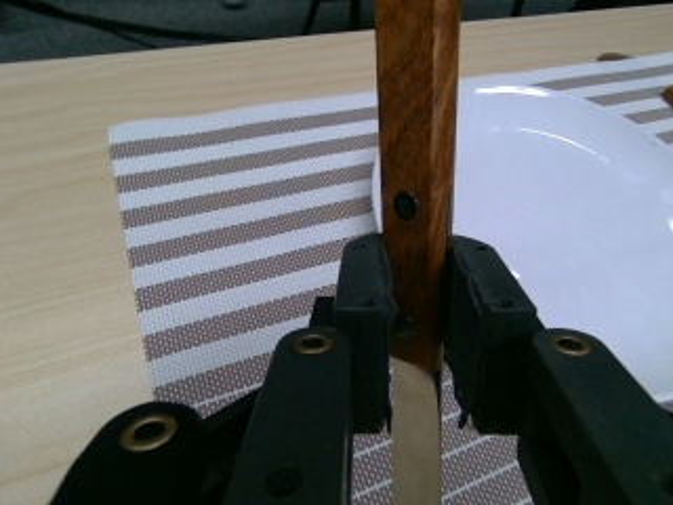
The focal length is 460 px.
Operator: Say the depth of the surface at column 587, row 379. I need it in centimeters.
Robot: approximately 6.0 centimeters
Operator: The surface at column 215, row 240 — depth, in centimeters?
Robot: approximately 22.1 centimeters
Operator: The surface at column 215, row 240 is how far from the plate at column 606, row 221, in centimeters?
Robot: approximately 20.8 centimeters
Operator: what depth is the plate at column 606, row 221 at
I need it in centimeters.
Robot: approximately 24.0 centimeters
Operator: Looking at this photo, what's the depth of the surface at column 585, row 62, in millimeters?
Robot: approximately 340 millimeters
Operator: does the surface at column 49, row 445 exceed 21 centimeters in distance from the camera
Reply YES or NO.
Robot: NO
